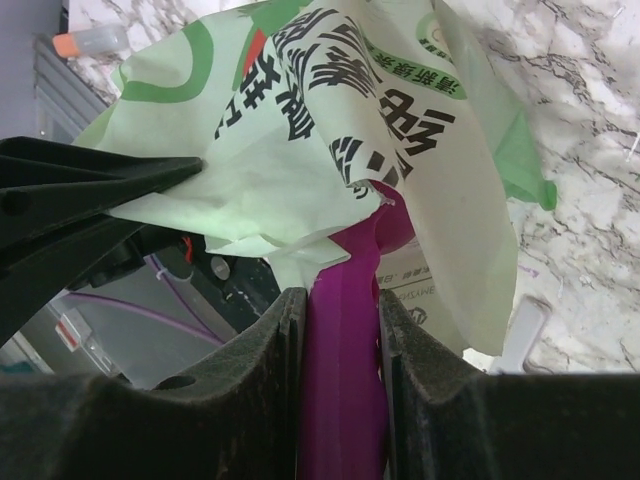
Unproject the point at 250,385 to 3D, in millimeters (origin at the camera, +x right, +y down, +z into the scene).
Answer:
(-11, 23, 71)

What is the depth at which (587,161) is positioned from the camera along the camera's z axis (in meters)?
0.250

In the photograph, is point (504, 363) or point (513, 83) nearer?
point (513, 83)

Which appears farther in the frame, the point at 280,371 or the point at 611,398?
the point at 280,371

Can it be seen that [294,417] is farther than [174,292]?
No

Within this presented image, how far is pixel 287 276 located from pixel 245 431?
90mm

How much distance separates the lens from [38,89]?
625mm

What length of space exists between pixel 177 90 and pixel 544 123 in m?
0.215

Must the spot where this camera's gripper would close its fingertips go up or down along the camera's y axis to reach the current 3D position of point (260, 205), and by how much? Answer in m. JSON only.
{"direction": "up", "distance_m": 0.032}

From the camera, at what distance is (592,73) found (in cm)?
23.3

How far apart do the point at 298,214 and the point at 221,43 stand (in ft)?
0.457

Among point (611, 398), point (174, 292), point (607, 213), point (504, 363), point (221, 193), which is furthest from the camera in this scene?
point (174, 292)

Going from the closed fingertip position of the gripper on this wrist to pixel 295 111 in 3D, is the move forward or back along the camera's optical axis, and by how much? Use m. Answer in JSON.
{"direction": "forward", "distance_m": 0.023}

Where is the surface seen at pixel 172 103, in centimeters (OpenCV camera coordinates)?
(-7.5, -7.0, 23.0)

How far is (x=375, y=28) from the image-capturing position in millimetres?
180

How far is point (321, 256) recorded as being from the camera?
140 millimetres

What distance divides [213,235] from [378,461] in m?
0.102

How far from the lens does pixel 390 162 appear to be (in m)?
0.136

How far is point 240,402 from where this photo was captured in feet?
0.205

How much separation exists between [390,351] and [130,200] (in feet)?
0.451

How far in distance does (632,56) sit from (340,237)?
0.204 metres

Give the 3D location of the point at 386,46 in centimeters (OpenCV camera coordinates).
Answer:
(2.8, -8.0, 17.7)

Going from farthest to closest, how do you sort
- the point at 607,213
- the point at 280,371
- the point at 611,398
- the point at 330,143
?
the point at 607,213 > the point at 330,143 > the point at 280,371 > the point at 611,398

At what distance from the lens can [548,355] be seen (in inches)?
12.29

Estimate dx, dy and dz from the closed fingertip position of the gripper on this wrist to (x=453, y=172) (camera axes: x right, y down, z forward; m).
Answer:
(0.042, -0.046, 0.014)

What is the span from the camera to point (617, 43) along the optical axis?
22.1 centimetres

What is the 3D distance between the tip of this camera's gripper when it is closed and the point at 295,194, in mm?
39
